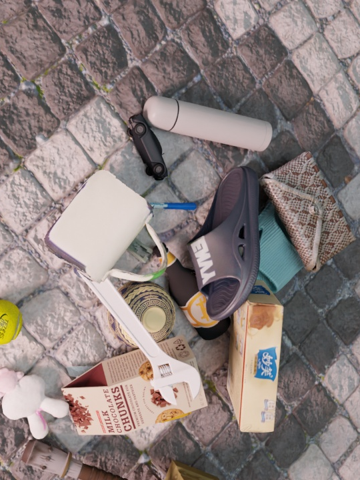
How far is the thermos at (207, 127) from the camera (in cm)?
101.3
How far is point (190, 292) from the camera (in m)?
0.981
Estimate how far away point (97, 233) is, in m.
0.890
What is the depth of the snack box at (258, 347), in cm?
99.1
